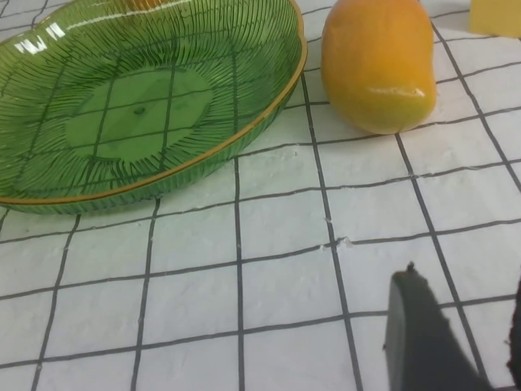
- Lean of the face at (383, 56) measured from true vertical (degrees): 71
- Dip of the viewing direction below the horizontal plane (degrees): 45
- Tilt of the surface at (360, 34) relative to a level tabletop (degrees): 18
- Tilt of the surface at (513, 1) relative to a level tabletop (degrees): 88
